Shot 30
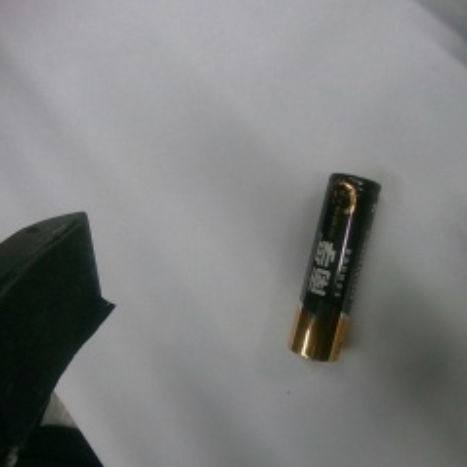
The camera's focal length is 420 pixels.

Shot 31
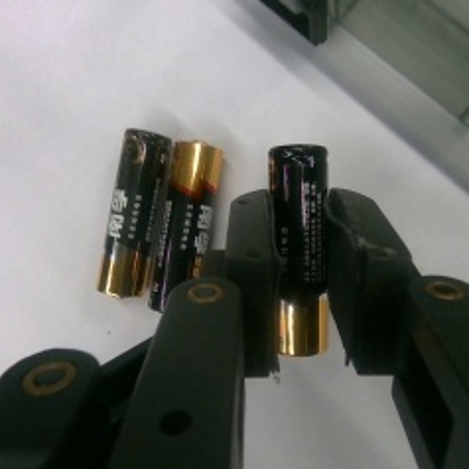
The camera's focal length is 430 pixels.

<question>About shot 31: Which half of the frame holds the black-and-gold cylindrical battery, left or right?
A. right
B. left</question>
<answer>B</answer>
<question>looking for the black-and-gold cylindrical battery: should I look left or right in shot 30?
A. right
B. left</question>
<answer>A</answer>
